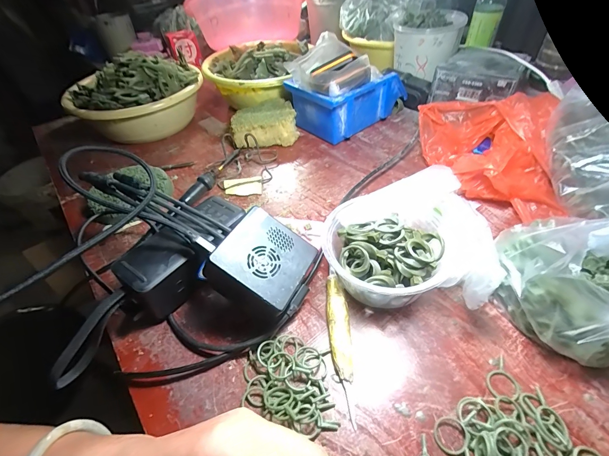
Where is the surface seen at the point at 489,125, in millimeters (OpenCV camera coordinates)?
(256, -142, 421)

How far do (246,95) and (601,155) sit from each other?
497 mm

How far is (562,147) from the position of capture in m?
0.351

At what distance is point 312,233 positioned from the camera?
0.339 meters

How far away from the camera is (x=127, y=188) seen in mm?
304

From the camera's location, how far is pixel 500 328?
269 millimetres

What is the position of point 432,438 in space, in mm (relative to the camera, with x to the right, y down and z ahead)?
(91, 149, 217)

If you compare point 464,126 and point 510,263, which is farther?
point 464,126

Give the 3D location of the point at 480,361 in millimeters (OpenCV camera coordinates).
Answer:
(145, 109, 251)

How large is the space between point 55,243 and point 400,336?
1410 millimetres

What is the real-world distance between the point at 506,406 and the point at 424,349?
0.214 ft

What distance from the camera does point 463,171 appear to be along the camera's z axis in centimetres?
38.4

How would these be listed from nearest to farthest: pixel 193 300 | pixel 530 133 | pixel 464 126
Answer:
pixel 193 300 → pixel 530 133 → pixel 464 126

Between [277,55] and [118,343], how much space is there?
0.529m

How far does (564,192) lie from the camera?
338 mm

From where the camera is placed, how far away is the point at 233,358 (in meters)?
0.267

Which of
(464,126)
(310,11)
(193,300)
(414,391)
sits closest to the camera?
(414,391)

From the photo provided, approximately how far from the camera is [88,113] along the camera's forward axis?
0.464m

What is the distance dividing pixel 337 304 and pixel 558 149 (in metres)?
0.316

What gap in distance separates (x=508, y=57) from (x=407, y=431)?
22.24 inches

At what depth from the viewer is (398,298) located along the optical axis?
262 millimetres

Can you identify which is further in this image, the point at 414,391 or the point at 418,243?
the point at 418,243
